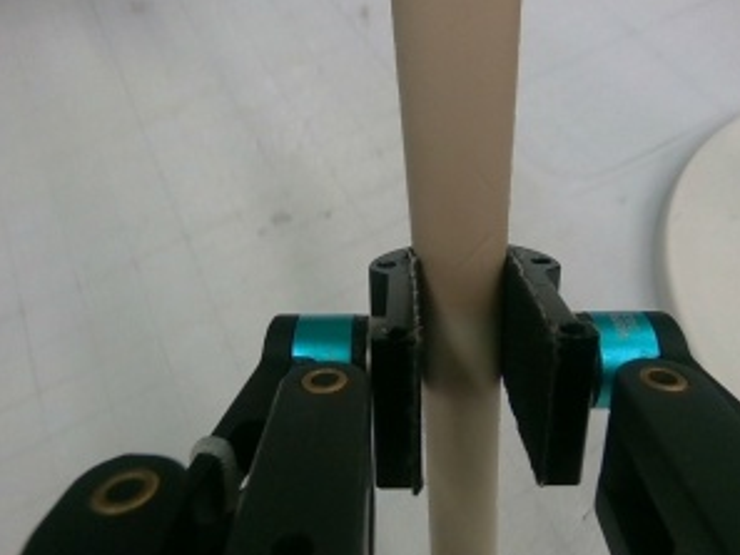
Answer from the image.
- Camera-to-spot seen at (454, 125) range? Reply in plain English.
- Relative to the camera, the spot seen at (454, 125) sits at a depth of 7.4 cm.
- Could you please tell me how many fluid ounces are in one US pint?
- There are 16 US fluid ounces in one US pint.
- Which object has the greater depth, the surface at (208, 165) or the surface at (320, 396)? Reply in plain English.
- Of the surface at (208, 165) and the surface at (320, 396), the camera is farther from the surface at (208, 165).
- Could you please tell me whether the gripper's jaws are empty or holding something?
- The gripper's jaws are holding something between them.
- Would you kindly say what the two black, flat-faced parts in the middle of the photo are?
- They appear to be the finger pads of the robot's gripper.
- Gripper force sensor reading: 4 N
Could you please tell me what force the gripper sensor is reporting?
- 4 N.
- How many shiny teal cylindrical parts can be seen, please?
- Two teal parts.
